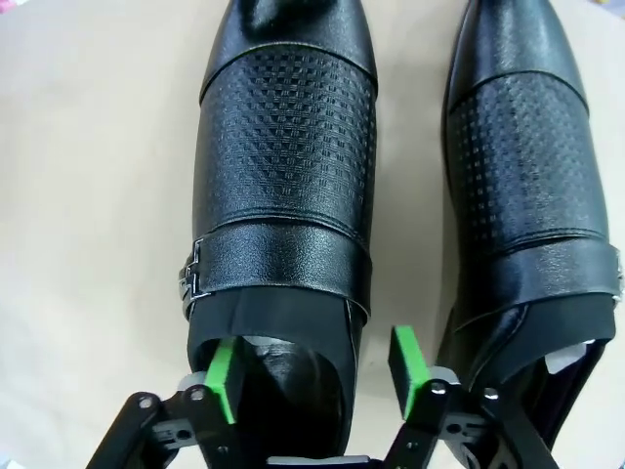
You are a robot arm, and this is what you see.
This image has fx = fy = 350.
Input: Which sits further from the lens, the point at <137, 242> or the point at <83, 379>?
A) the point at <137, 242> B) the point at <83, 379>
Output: B)
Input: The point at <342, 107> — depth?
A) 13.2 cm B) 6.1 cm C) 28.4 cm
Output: A)
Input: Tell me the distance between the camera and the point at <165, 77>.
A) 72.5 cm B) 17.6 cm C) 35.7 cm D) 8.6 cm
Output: B)
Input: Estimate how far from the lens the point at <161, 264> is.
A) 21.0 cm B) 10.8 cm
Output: A)
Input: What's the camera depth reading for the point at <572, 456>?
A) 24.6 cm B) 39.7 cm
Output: A)
